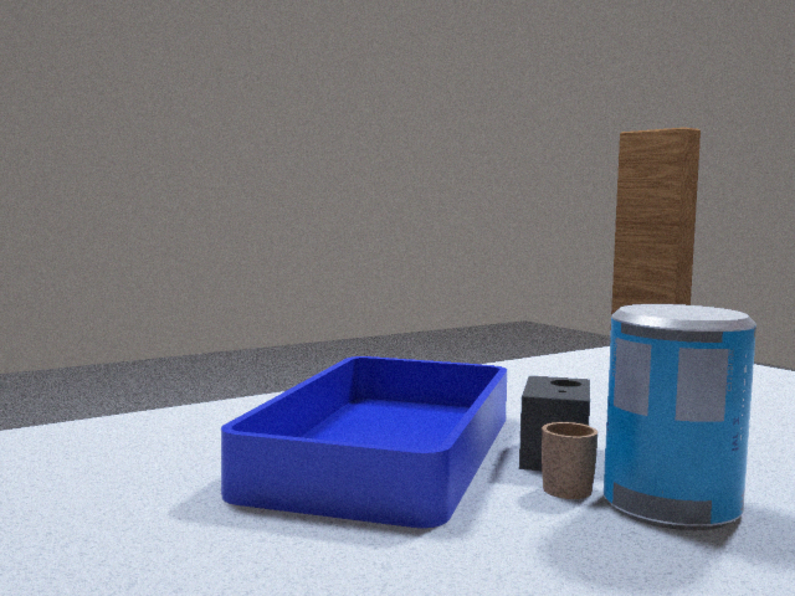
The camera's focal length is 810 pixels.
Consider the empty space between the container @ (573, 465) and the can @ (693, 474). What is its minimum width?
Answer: 0.5 centimetres
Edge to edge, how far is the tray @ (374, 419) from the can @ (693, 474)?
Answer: 7.7 centimetres
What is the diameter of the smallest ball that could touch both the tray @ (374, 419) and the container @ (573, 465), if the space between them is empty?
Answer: 4.1 centimetres
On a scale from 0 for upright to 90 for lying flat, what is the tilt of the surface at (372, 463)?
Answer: 0 degrees
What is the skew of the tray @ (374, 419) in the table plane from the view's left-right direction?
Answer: 74 degrees
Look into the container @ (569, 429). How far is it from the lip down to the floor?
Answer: 3.5 centimetres
